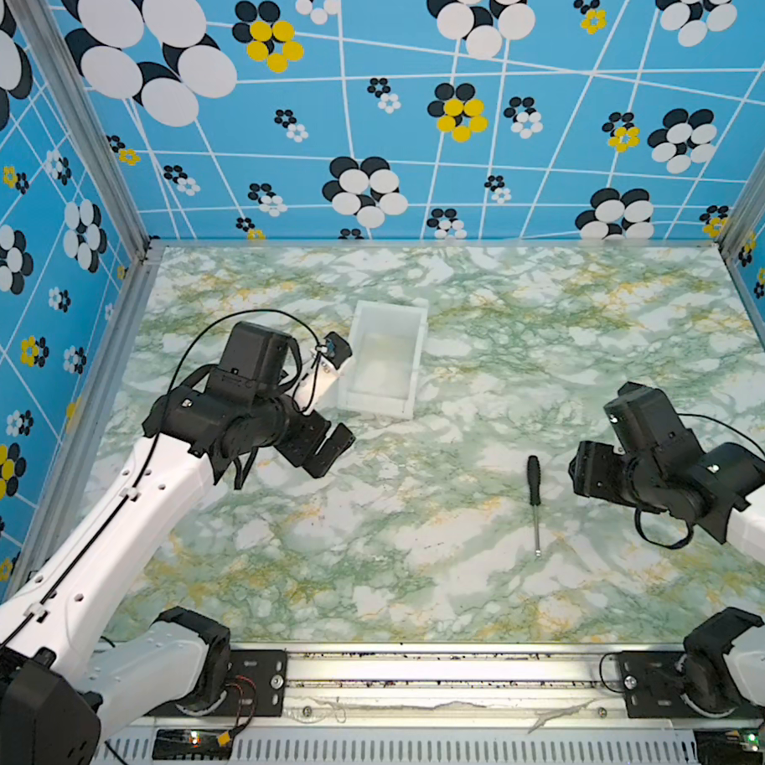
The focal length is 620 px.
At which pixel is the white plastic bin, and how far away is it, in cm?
(387, 338), 107.8 cm
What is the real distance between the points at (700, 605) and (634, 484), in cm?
27.5
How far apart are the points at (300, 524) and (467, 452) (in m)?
0.270
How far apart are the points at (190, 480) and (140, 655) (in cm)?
19.2
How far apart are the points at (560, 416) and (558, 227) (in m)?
0.427
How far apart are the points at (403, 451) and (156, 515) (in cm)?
51.4
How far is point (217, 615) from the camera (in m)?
0.803
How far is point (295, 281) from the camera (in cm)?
117.2
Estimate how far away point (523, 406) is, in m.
1.004
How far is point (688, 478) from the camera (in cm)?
57.7
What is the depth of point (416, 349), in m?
0.975
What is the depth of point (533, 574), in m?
0.836
